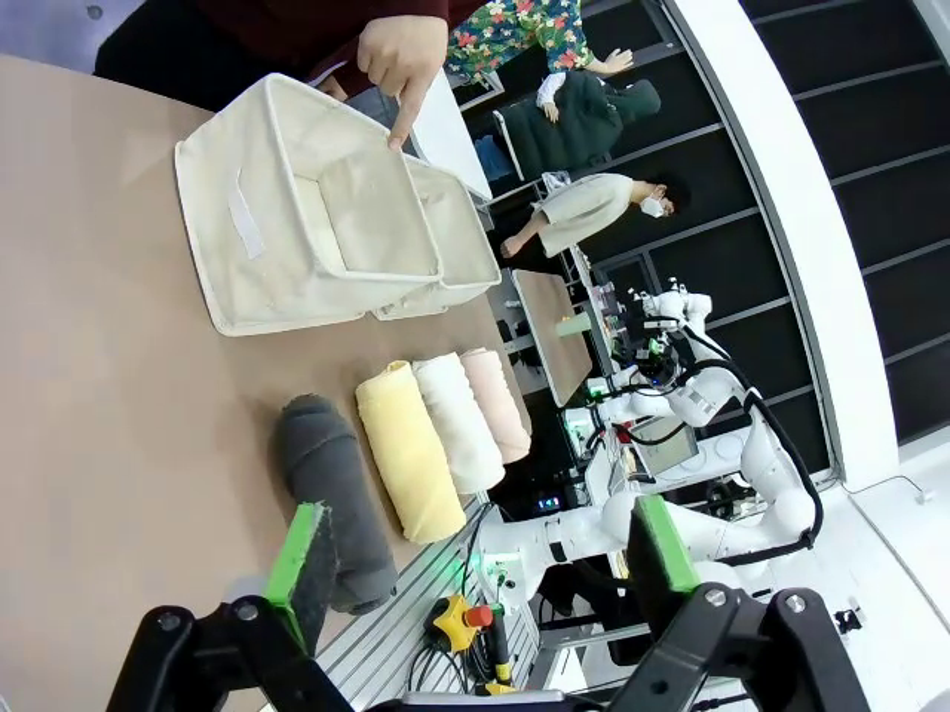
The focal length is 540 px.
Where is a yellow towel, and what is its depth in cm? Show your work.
Position in the image: (404, 438)
Edge pixels: (378, 375), (441, 538)
Apparent size = sqrt((441 - 378)**2 + (538 - 375)**2) = 175 px
Real size ~ 20.9 cm
Distance from the camera = focal length * real size / apparent size = 540 * 20.9 / 175 = 64.5 cm
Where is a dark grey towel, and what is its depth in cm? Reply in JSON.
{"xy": [318, 448], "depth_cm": 46.6}
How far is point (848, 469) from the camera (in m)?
3.731
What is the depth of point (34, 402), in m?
0.278
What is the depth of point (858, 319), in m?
3.524
